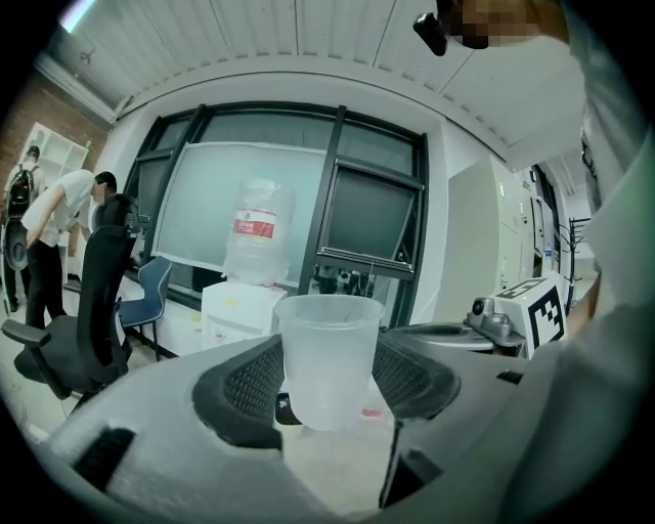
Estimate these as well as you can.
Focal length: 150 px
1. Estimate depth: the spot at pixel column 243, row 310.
50.8 cm
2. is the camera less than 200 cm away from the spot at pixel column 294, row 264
yes
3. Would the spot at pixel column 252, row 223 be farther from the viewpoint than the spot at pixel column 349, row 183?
no
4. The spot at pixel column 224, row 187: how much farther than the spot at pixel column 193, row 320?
29.1 cm
